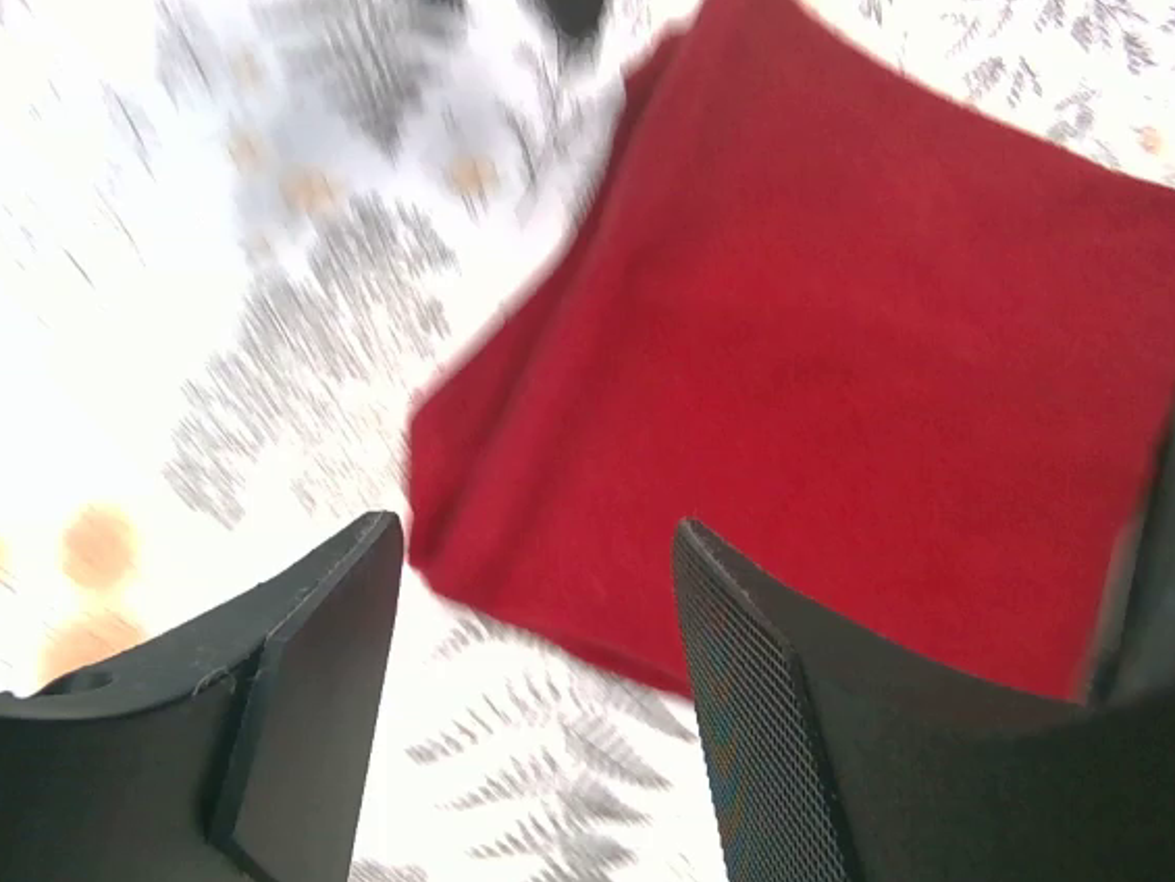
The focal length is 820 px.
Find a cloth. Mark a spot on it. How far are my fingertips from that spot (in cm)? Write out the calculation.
Where the fingertips would meet: pixel (529, 535), depth ~ 14.9 cm
Cloth: pixel (855, 325), depth ~ 26.8 cm
Forward = object depth - fingertip depth = 26.8 - 14.9 = 11.9 cm
Right of the fingertips ~ 10.6 cm
Down from the fingertips ~ -5.4 cm
Straight-line distance = sqrt(forward**2 + right**2 + down**2) = sqrt(11.9**2 + 10.6**2 + (-5.4)**2) = 16.8 cm
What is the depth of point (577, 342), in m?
0.26
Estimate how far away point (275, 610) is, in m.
0.10
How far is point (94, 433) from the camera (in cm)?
27.8
